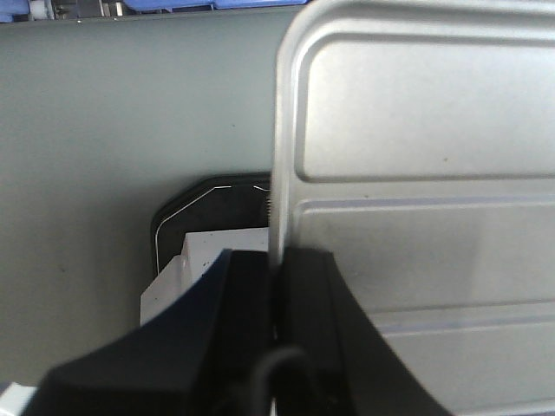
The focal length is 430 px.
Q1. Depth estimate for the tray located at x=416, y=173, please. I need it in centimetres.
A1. 12.2 cm

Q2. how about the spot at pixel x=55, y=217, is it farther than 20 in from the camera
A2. yep

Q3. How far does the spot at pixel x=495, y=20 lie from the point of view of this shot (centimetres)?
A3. 11.7 cm

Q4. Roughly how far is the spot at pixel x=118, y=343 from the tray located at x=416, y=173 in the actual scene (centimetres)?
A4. 8.9 cm

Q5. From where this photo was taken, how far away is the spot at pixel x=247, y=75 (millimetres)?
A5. 996 mm

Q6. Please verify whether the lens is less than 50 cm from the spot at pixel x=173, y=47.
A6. nope

